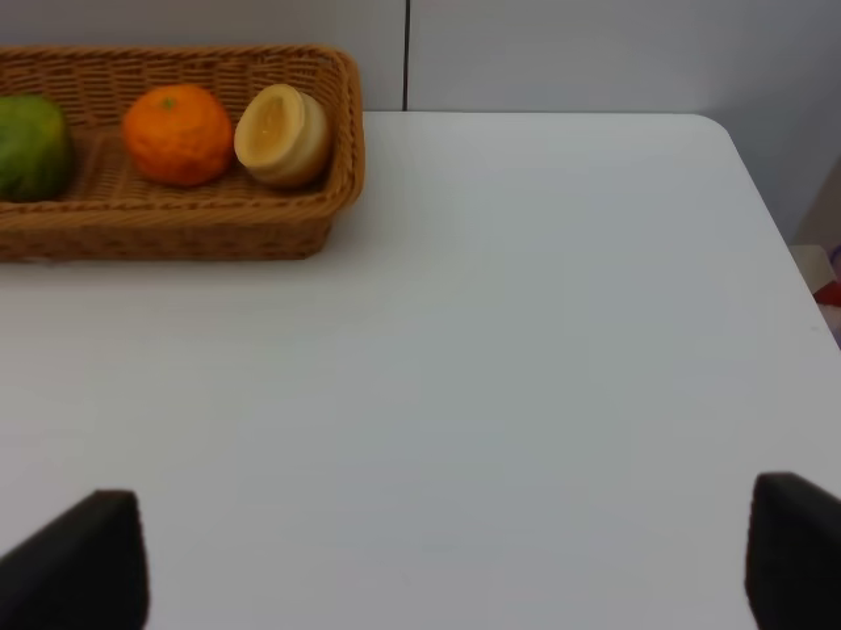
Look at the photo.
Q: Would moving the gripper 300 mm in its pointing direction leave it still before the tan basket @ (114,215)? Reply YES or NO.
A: YES.
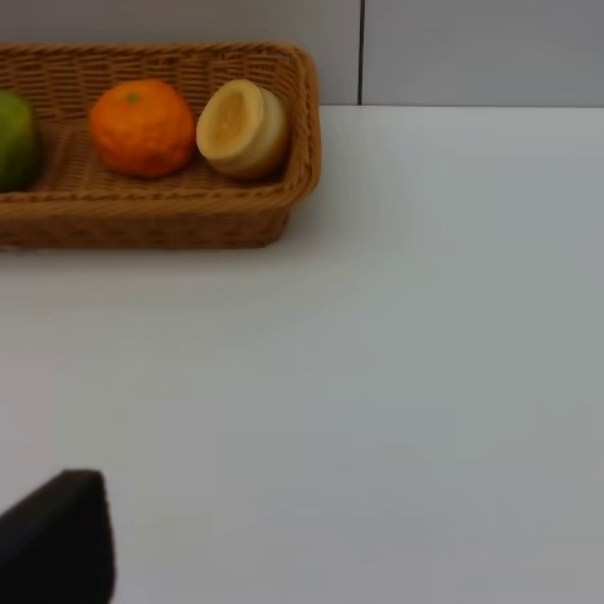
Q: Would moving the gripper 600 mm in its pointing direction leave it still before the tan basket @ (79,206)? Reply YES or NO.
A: NO.
